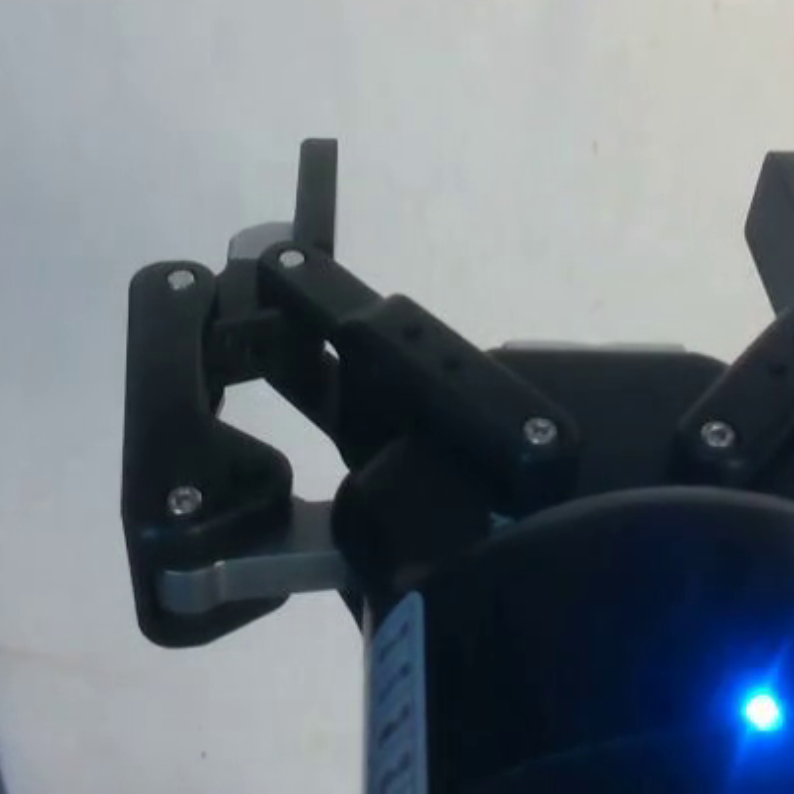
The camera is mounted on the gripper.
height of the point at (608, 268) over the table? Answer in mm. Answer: 0mm.
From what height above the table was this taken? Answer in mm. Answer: 416mm.
